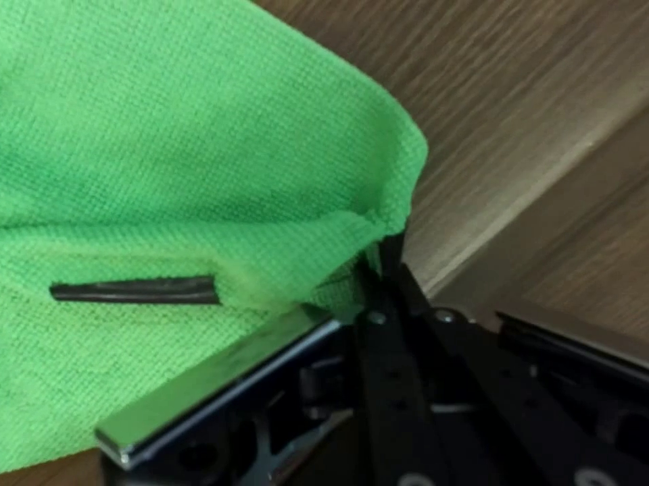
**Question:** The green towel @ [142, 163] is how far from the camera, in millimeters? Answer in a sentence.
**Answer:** The estimated depth of the green towel @ [142, 163] from the camera is 147mm.

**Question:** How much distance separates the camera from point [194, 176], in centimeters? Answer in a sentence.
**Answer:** Point [194, 176] appears at a camera distance of 15.1cm.

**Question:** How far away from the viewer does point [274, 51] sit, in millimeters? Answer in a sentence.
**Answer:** Point [274, 51] is at a depth of 140mm.

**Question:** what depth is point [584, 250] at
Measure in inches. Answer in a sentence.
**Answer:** The camera sees point [584, 250] at a depth of 7.1in.

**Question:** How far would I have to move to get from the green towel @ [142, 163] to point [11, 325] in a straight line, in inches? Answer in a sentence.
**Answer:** The distance separating the green towel @ [142, 163] and point [11, 325] is roughly 2.8in.

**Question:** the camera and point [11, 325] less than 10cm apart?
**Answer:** No

